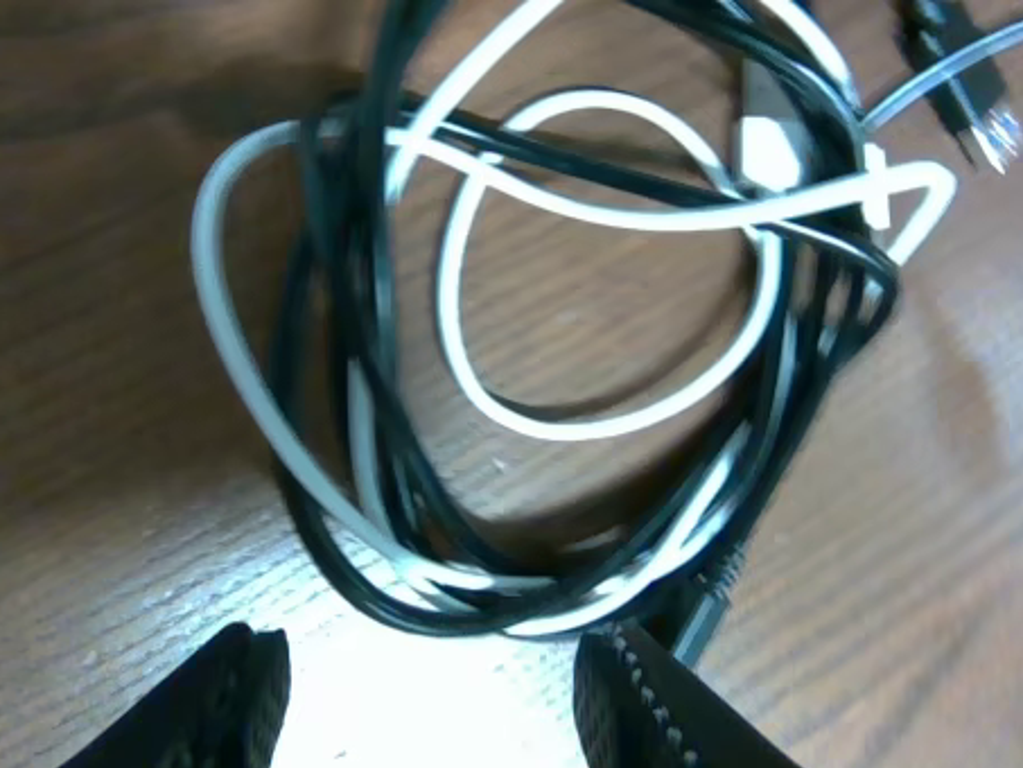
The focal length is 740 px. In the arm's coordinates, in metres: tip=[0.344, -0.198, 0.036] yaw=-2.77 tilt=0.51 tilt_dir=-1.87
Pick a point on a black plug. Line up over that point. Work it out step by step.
Black plug: pixel (969, 98)
Where the gripper would land: (356, 577)
Error right in the picture ≈ 0.152 m
Error up in the picture ≈ 0.105 m
Picture right, in the arm's axes = (cos(yaw), sin(yaw)) = (cos(-2.77), sin(-2.77)) = (-0.932, -0.363)
Picture up, in the arm's axes = (-sin(yaw), cos(yaw)) = (0.363, -0.932)
Move = error right × picture right + error up × picture up = 0.152 × (-0.932, -0.363) + 0.105 × (0.363, -0.932) = (-0.104, -0.153) m
New position = tip + move = (0.344, -0.198) + (-0.104, -0.153) = (0.240, -0.351) m
Length of the move = √((-0.104)² + (-0.153)²) = 0.185 m
Lined up before moving (within 0.02 m)? 0.185 ≥ 0.02, so no
